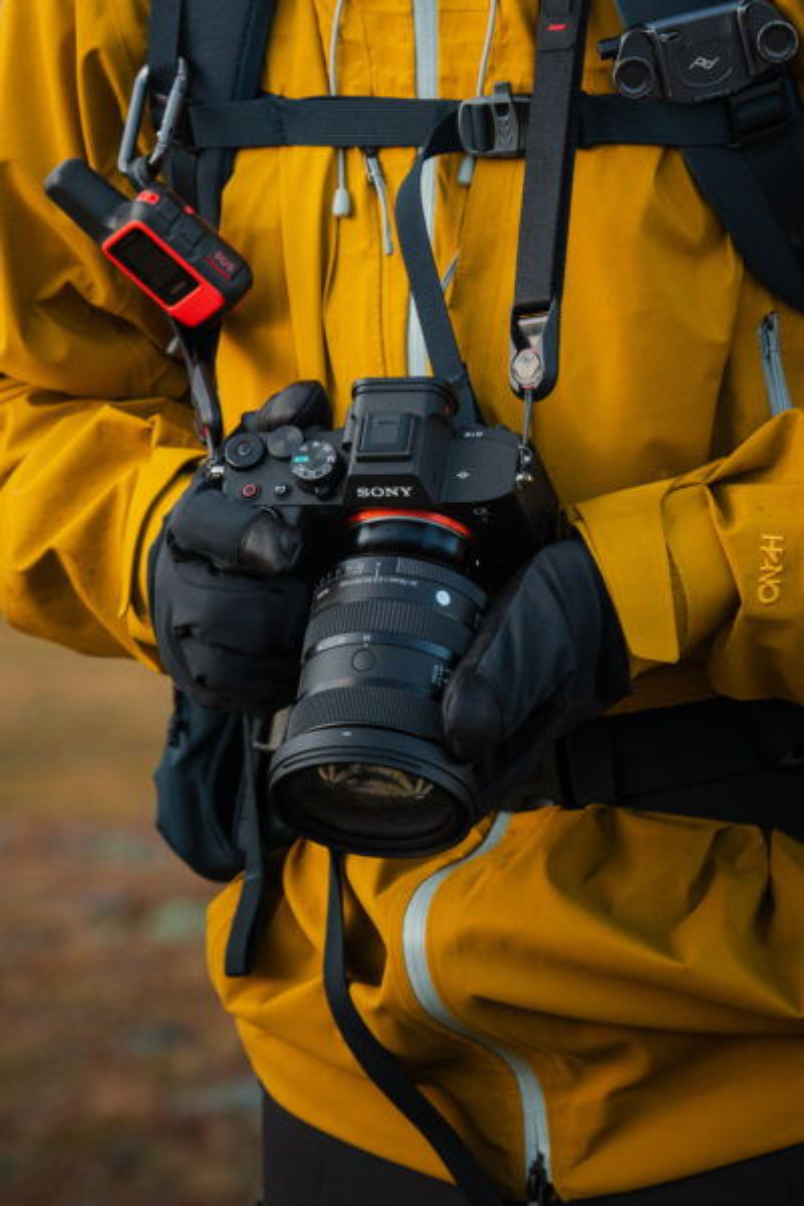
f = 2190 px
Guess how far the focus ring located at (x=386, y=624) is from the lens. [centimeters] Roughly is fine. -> 85 cm
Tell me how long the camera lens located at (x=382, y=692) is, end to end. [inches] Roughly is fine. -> 5 in
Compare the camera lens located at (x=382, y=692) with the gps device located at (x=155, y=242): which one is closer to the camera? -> The camera lens
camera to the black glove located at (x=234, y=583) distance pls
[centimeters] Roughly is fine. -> 89 cm
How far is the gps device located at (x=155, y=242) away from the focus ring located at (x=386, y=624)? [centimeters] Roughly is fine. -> 24 cm
